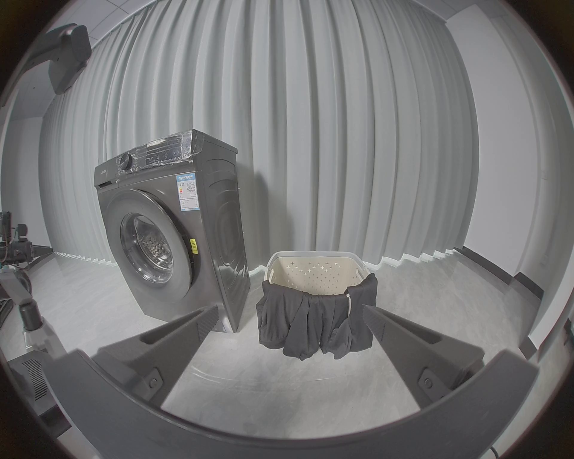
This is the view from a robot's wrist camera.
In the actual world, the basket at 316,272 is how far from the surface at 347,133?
87.4 cm
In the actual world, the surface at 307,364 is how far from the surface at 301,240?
73.0 cm
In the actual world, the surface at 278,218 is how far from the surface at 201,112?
84.9 cm
